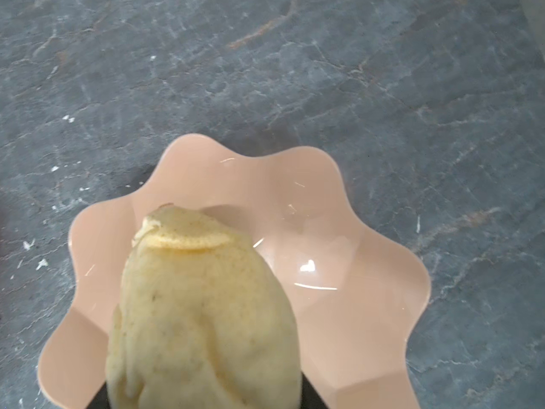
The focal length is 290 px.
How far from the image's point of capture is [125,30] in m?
0.300

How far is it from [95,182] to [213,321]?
254mm

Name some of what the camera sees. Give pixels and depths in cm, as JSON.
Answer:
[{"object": "peach bowl", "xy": [373, 315], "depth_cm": 22.2}, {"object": "cream lumpy fruit", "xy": [201, 324], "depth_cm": 6.5}]

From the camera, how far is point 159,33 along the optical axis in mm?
304

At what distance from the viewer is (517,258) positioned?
0.288m

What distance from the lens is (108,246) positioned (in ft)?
0.636

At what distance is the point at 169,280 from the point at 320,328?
0.196 metres

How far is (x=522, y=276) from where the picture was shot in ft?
0.934

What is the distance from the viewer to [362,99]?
310 mm

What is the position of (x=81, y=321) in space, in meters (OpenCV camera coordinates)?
(-0.136, 0.078, 0.176)

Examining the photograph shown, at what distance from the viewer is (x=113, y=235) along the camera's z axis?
19.6cm

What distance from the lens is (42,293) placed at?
0.224m

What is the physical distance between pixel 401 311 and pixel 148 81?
0.977 ft

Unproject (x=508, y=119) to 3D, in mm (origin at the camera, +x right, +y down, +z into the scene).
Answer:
(208, -71, 321)

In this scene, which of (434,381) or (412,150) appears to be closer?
(434,381)

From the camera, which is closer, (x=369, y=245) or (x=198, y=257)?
(x=198, y=257)

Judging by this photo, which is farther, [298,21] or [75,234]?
[298,21]

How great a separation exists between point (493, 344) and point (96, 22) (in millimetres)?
478
